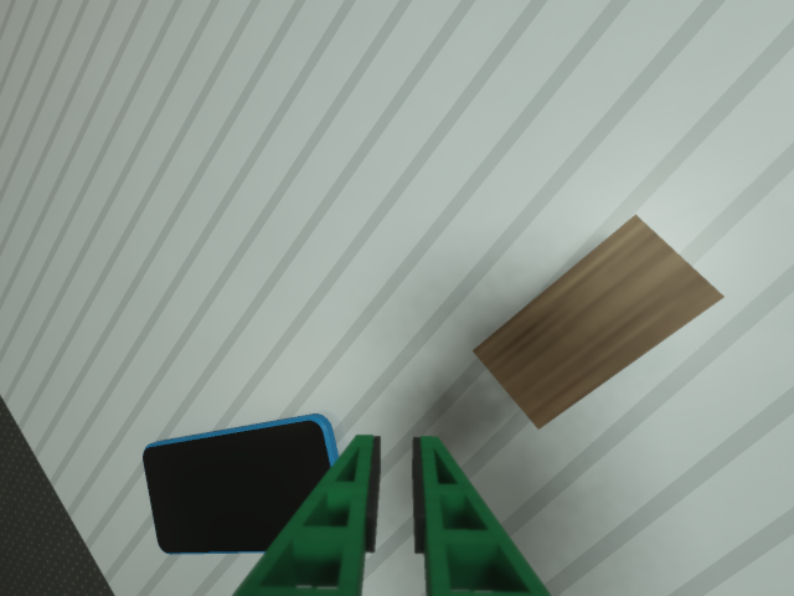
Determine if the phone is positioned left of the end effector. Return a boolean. True
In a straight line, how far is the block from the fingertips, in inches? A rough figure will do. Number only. 3
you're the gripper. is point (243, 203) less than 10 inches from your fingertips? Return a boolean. True
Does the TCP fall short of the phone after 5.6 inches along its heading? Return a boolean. False
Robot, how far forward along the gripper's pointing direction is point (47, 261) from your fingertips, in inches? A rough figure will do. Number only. 9
